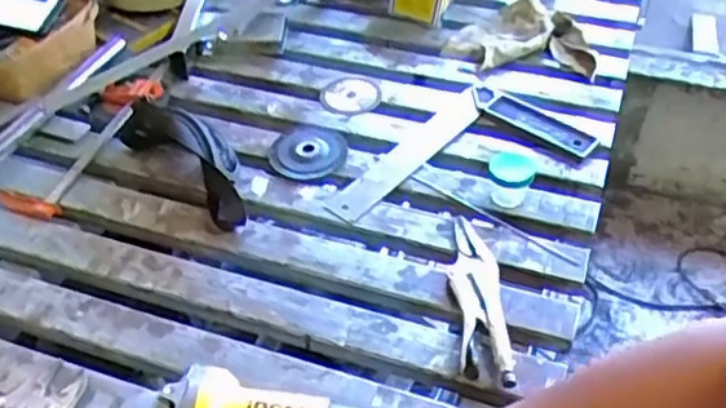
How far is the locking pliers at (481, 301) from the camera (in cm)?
75.8
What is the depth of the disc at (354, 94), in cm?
101.5
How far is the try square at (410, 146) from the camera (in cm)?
90.4
